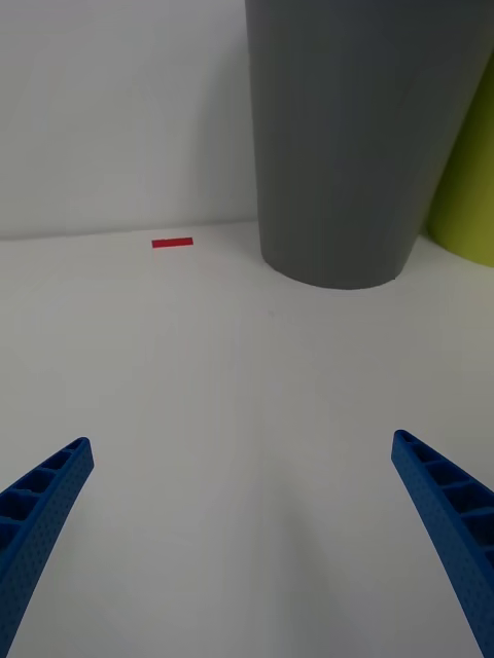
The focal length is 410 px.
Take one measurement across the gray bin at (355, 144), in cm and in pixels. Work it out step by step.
Real size ≈ 16.5 cm
Opposite edges: (254, 144), (452, 144)
Apparent size = 452 - 254 = 198 px
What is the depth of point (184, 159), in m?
0.445
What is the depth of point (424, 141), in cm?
30.3
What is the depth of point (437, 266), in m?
0.427
